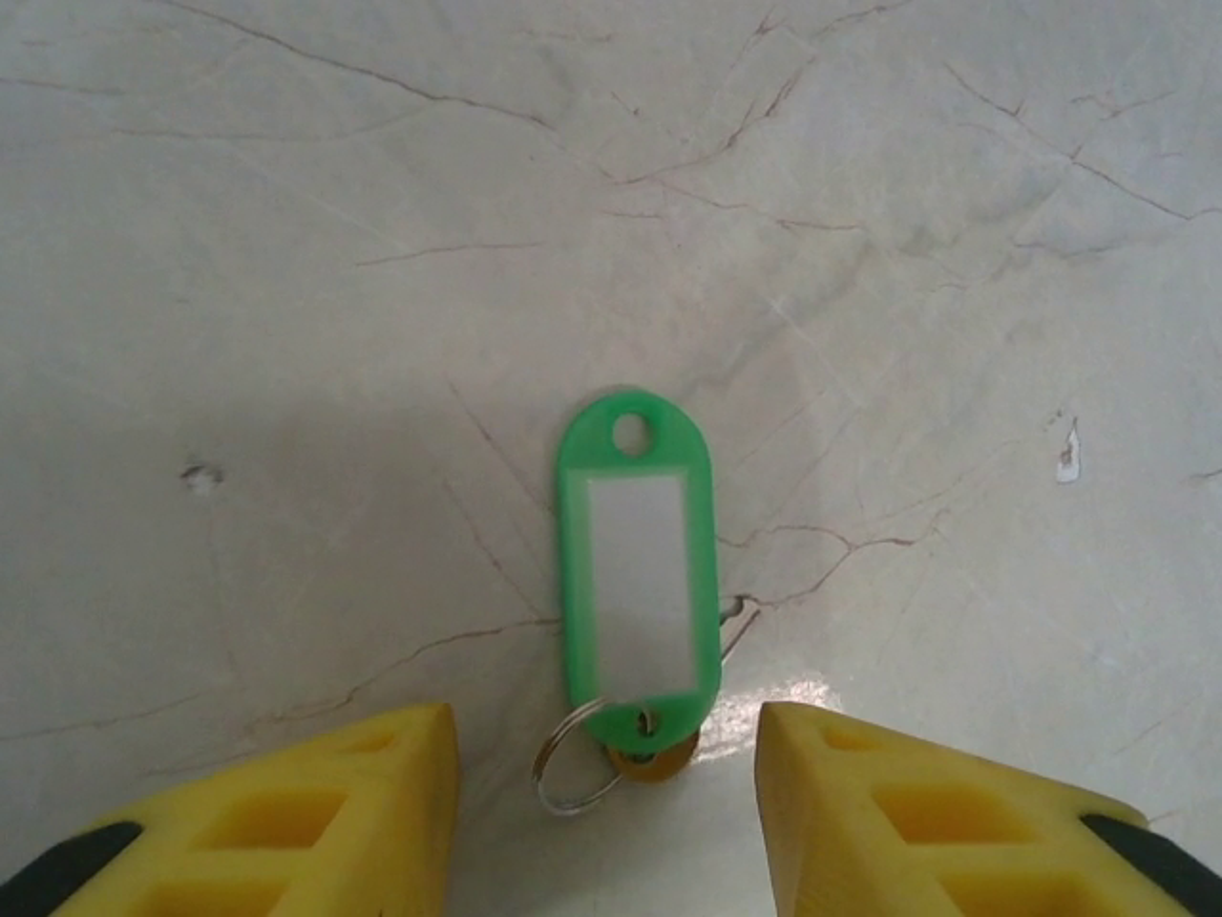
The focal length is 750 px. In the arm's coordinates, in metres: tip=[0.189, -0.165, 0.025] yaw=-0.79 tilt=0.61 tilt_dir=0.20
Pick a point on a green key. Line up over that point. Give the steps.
Green key: pixel (638, 572)
Spot straight below the gripper: (583, 725)
Offset right in the image ~ 0.008 m
Offset up in the image ~ 0.021 m
Image right, in the arm's axes = (cos(yaw), sin(yaw)) = (cos(-0.79), sin(-0.79)) = (0.704, -0.710)
Image up, in the arm's axes = (-sin(yaw), cos(yaw)) = (0.710, 0.704)
Move = offset right * image right + offset up * image up = 0.008 * (0.704, -0.710) + 0.021 * (0.710, 0.704) = (0.021, 0.009) m
Target = tip + move = (0.189, -0.165) + (0.021, 0.009) = (0.210, -0.156) m
Length of the move = sqrt(0.021**2 + 0.009**2) = 0.023 m
Already lined up (within 0.02 m)? 0.023 >= 0.02, so no
